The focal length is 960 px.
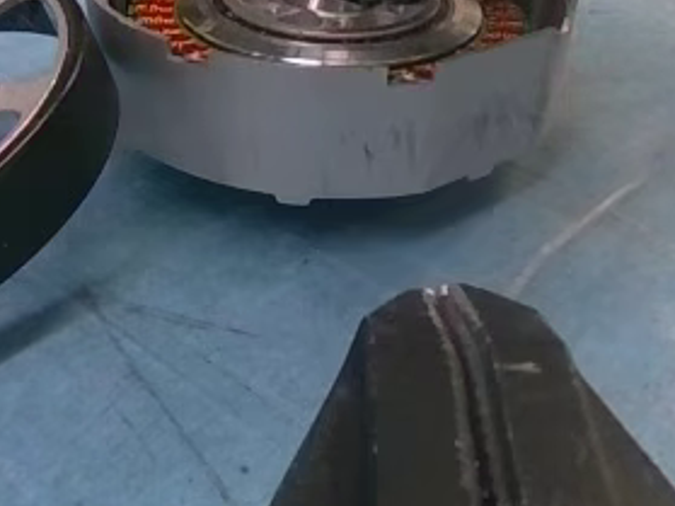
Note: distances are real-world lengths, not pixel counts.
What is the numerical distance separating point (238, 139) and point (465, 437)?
0.10m

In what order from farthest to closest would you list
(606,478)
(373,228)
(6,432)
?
(373,228), (6,432), (606,478)

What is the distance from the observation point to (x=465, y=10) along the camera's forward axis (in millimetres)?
181

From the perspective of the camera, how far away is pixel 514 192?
187 millimetres

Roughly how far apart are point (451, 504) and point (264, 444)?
68 millimetres

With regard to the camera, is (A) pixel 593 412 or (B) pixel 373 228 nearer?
(A) pixel 593 412

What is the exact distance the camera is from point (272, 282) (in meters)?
0.16

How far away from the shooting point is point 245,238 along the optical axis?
16.9 cm

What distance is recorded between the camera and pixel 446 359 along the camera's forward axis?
3.15 inches

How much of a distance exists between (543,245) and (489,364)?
0.10 metres

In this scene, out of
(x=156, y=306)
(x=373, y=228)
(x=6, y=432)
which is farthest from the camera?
(x=373, y=228)

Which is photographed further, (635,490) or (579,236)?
(579,236)

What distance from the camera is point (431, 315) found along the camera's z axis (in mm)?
87

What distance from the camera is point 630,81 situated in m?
0.23

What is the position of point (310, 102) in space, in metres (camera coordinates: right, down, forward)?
(-0.004, -0.024, 0.151)

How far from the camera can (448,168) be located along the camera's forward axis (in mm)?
163

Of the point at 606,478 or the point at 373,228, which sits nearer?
the point at 606,478

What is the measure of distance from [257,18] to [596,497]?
12.8 cm

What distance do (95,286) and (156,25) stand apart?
5.2 centimetres

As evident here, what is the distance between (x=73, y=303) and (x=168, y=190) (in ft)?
0.12

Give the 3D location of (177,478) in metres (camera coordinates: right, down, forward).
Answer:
(-0.021, 0.029, 0.124)

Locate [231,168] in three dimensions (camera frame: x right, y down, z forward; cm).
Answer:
(-1.8, -1.4, 16.1)

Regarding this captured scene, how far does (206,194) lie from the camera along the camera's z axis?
18.0cm
